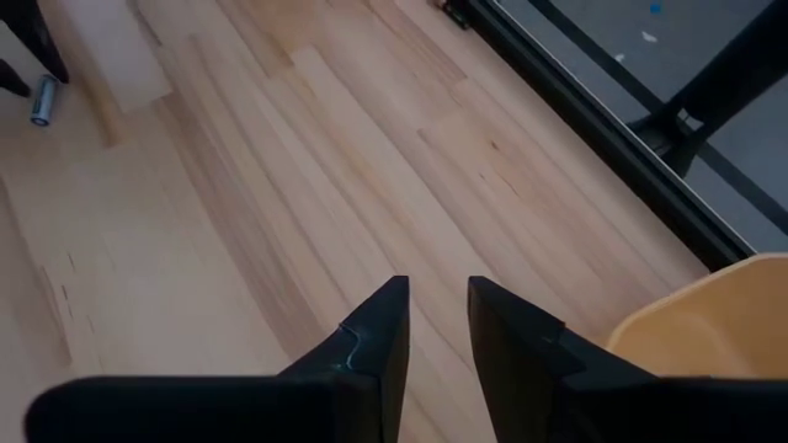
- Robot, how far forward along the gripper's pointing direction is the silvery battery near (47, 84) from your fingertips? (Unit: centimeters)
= 23.8
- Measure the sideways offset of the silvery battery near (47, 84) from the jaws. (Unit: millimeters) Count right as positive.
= -290
